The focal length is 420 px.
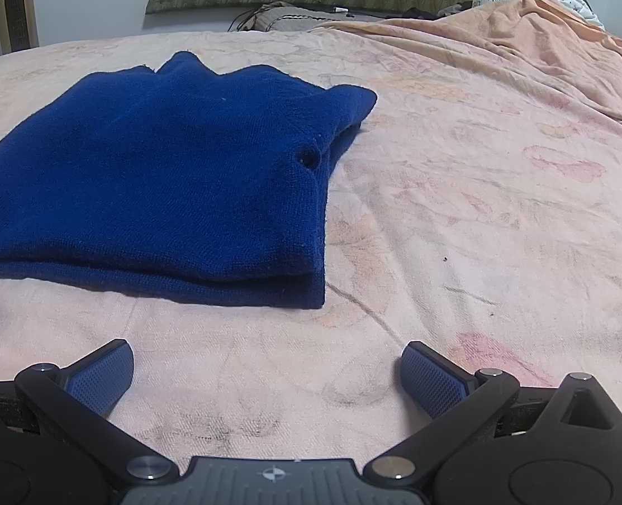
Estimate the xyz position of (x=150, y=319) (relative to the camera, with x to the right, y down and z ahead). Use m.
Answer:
(-0.061, 0.026, 0.149)

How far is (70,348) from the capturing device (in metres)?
0.13

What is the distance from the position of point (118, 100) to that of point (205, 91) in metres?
0.06

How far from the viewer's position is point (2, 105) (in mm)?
362

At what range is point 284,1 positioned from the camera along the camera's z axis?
51.75 inches

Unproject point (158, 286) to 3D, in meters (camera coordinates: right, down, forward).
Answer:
(-0.060, 0.014, 0.157)

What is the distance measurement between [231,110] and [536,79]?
1.375ft

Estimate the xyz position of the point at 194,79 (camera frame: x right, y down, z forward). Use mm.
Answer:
(-79, -119, 262)

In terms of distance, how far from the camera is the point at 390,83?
415 millimetres

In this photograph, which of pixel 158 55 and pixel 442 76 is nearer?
pixel 442 76

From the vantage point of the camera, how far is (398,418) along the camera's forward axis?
0.411 ft

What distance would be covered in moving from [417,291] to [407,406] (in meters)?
0.06

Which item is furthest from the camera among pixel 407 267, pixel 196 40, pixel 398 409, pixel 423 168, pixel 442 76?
pixel 196 40

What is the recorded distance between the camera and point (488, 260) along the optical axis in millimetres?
190

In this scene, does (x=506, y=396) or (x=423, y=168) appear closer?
(x=506, y=396)

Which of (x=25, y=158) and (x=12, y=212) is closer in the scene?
(x=12, y=212)

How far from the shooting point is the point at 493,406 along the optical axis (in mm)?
77

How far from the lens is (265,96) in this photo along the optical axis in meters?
0.25

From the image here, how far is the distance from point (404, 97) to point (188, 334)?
330 mm

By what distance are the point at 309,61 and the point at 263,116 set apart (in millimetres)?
316

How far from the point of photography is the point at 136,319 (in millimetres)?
149

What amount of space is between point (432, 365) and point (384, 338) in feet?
0.12

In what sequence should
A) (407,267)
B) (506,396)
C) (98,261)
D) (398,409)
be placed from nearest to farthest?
(506,396), (398,409), (98,261), (407,267)
